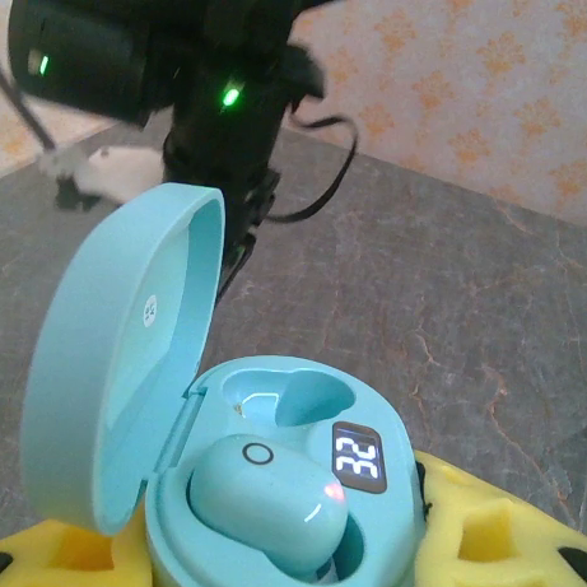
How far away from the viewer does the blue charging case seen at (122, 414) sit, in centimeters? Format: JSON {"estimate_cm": 7.7}
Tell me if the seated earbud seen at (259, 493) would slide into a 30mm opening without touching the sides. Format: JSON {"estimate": true}
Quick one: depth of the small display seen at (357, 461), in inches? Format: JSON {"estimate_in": 3.0}
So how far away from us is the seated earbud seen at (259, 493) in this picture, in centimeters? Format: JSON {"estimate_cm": 6.0}
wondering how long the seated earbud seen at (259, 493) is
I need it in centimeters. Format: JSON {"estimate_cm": 2.1}
